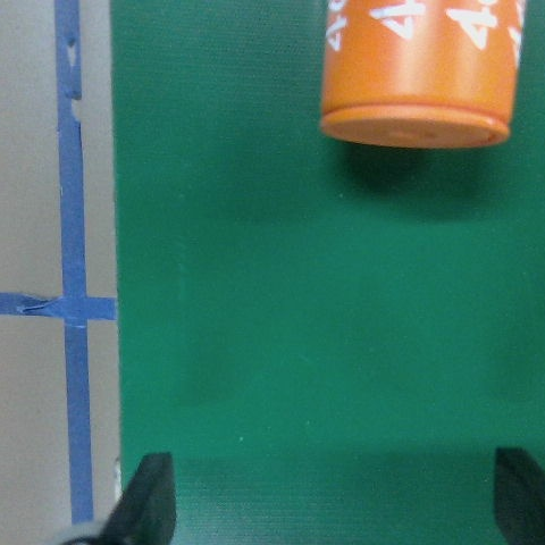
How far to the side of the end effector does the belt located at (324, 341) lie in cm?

left: 0.2 centimetres

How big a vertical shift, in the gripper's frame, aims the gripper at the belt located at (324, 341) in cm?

up: 3.7 centimetres

